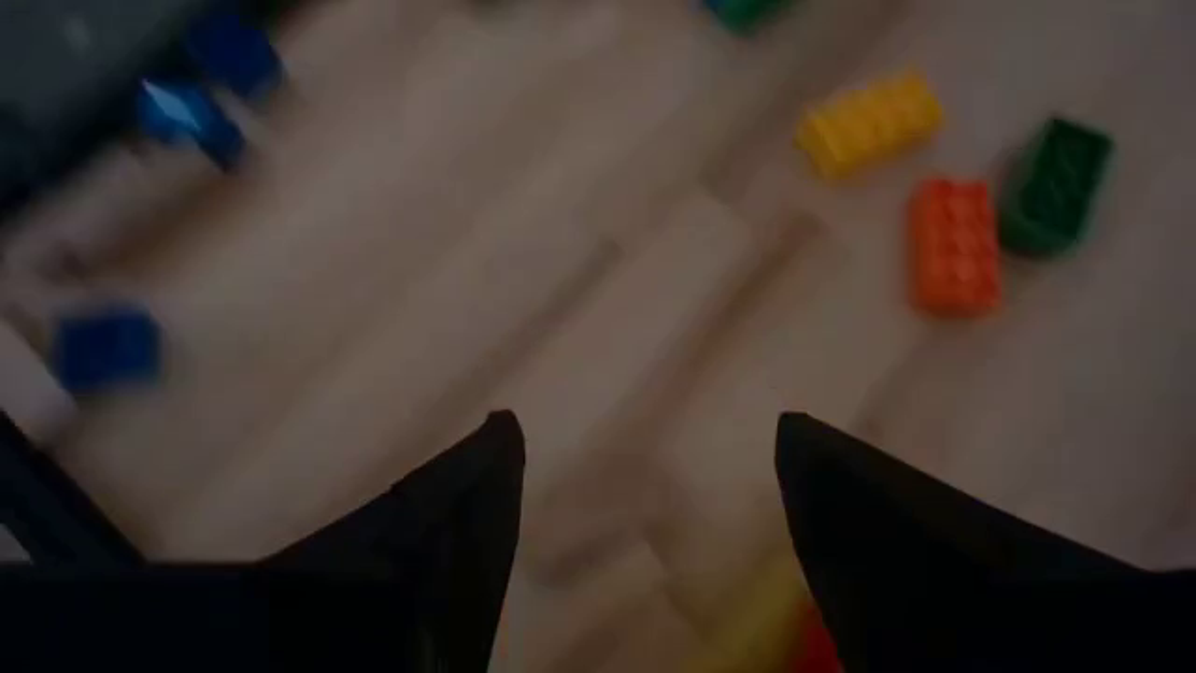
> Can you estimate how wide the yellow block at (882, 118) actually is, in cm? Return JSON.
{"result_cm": 3.7}
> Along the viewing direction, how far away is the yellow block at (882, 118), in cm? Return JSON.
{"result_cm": 30.1}
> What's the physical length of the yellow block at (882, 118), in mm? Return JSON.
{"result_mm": 69}
